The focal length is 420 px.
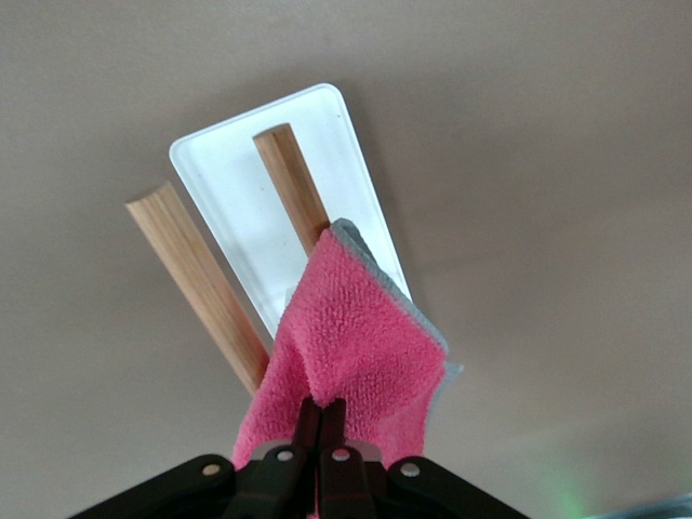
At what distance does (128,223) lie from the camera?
0.26m

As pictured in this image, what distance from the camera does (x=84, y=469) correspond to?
1.194 feet

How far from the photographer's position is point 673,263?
315 millimetres

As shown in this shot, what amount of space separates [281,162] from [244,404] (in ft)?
0.83

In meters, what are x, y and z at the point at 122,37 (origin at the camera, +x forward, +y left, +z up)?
(0.214, 0.117, 0.117)

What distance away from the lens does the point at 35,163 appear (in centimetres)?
24.0

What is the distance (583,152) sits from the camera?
267mm

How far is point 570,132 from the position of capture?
0.26m

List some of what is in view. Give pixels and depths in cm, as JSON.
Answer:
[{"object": "cloth", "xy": [351, 351], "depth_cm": 15.7}, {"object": "wooden rails", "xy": [199, 282], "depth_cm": 13.6}]

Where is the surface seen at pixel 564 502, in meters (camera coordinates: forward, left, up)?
(0.456, -0.237, -0.261)

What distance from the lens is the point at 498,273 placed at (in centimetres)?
30.5

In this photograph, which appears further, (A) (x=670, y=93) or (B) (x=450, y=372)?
(B) (x=450, y=372)

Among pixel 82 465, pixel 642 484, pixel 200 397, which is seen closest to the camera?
pixel 200 397

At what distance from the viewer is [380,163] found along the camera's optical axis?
259 mm

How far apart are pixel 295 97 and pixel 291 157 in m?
0.10

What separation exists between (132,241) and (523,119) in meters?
0.26

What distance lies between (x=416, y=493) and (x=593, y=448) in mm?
408

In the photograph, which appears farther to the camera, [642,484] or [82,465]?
[642,484]
